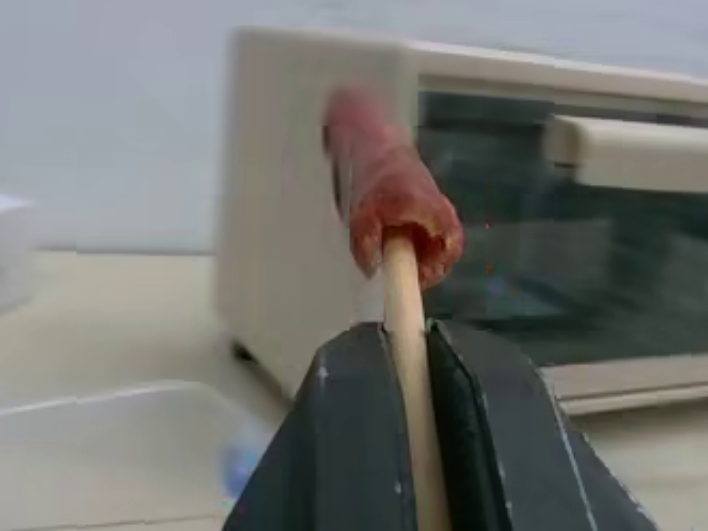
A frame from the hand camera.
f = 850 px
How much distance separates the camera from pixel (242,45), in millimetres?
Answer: Approx. 448 millimetres
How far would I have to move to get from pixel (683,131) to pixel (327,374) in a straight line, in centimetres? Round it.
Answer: Approx. 34 centimetres
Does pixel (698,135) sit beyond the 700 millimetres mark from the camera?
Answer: No
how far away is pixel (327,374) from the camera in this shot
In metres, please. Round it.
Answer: Approx. 0.08 metres
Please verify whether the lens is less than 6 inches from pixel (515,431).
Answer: Yes
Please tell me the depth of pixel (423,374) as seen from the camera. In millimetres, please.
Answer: Approx. 90 millimetres
